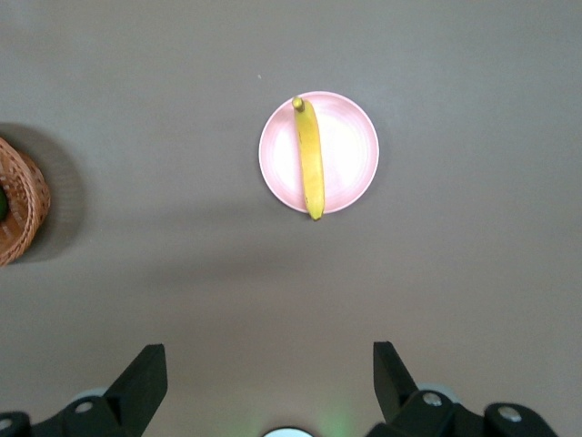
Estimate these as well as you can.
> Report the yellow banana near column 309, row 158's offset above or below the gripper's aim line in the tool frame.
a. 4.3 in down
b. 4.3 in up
b.
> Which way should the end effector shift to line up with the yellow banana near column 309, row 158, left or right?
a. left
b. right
b.
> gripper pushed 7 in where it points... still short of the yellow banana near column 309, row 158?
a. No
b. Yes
b.
